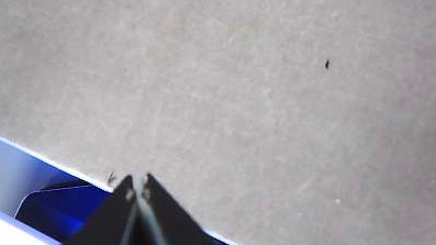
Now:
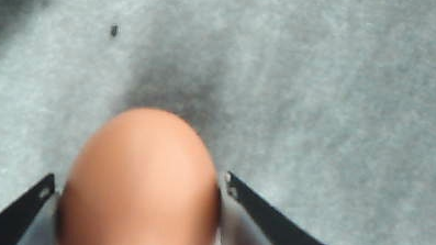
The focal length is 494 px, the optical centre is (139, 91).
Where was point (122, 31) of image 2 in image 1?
out of view
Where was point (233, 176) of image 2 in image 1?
on the gripper
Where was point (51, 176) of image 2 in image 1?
on the gripper
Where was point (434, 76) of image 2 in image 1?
out of view
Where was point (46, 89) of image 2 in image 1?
out of view
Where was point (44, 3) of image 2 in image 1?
out of view
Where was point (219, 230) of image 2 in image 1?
on the gripper
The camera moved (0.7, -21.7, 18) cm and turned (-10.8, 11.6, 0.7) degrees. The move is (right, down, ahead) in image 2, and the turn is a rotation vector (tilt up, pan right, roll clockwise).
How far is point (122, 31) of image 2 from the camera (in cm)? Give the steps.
Same point in image 1: out of view, so can't triangulate
Depth ≈ 15.9 cm
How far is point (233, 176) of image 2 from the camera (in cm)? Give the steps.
Same point in image 1: it moves with the camera, so can't triangulate
Depth ≈ 12.9 cm
